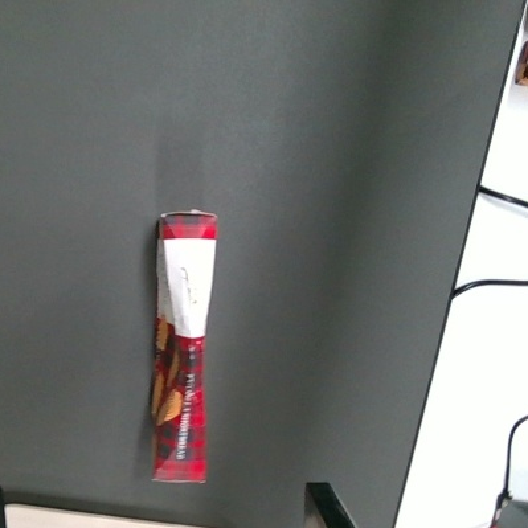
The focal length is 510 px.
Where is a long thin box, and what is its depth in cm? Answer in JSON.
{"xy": [181, 359], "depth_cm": 39.1}
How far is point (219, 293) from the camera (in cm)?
49.1
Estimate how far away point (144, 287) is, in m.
0.487
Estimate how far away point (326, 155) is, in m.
0.477
